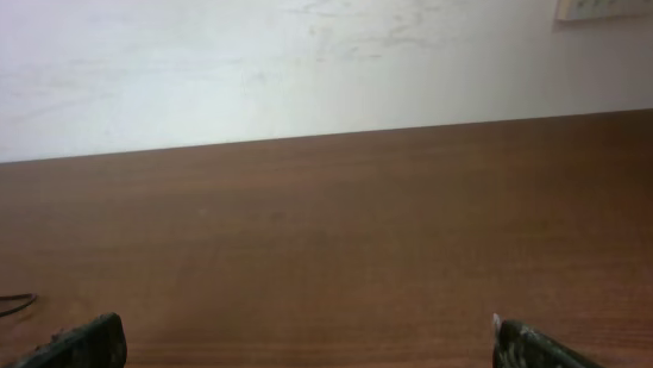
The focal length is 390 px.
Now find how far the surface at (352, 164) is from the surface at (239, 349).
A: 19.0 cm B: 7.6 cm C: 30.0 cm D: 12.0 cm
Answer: C
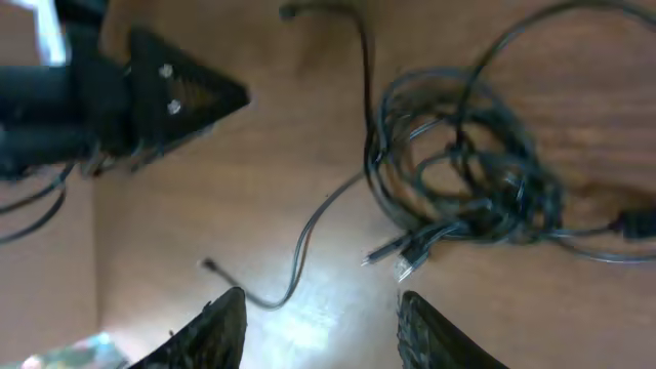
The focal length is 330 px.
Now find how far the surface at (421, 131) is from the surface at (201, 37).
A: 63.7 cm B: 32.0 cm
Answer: B
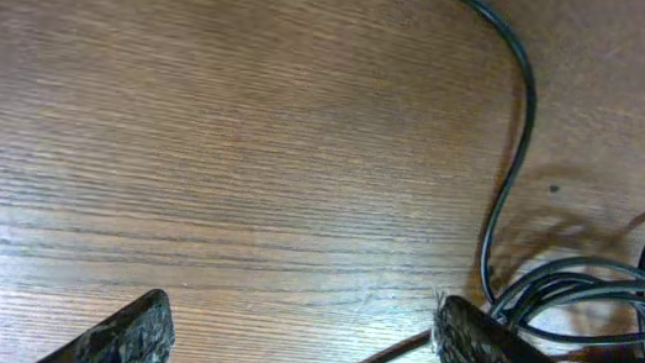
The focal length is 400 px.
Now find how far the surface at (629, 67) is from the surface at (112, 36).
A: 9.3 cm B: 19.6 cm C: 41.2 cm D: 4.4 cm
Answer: B
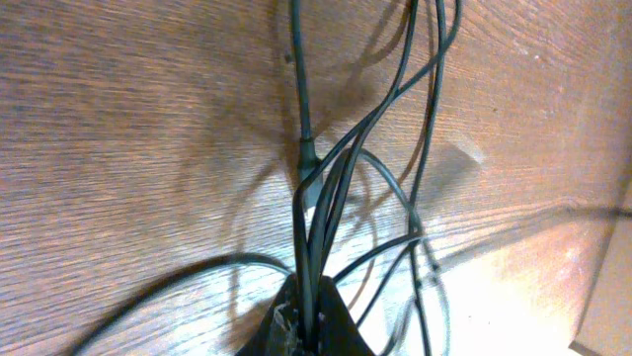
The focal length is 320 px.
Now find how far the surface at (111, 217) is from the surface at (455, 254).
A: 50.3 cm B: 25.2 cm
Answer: B
